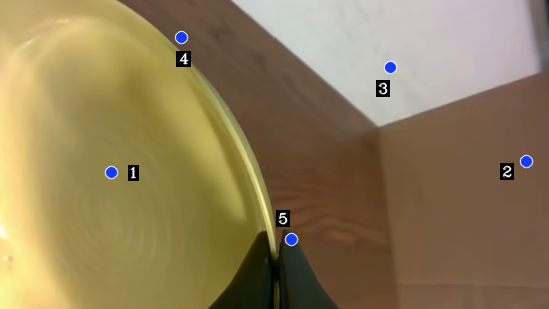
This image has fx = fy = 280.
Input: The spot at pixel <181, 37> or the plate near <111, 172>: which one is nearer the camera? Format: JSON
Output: {"answer": "plate near <111, 172>"}
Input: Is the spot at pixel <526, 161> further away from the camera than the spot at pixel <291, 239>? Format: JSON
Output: {"answer": true}
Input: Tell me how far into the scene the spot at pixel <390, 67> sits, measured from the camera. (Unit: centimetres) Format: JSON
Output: {"answer_cm": 60.1}
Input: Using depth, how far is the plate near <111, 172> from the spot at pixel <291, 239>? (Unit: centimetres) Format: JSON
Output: {"answer_cm": 9.3}
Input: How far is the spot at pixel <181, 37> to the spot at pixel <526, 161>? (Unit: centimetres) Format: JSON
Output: {"answer_cm": 69.7}
